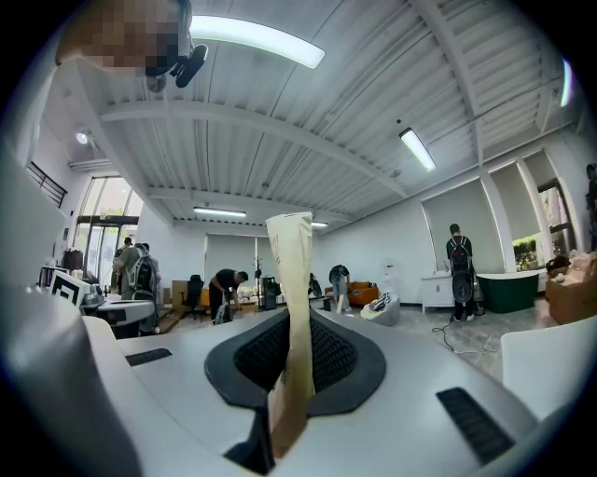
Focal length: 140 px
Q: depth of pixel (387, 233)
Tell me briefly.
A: Along the camera's viewing axis, pixel (387, 233) is 3.49 m out.
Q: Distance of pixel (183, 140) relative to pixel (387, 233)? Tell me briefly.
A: The vector from pixel (387, 233) to pixel (183, 140) has a length of 4.67 m.
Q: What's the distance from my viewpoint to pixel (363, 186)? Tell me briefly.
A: Pixel (363, 186) sits 2.86 m from the camera.
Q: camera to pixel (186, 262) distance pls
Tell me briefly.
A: The camera is separated from pixel (186, 262) by 3.66 m.
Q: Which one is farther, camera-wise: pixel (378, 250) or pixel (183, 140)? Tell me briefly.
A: Out of pixel (378, 250) and pixel (183, 140), the one further from the camera is pixel (378, 250).
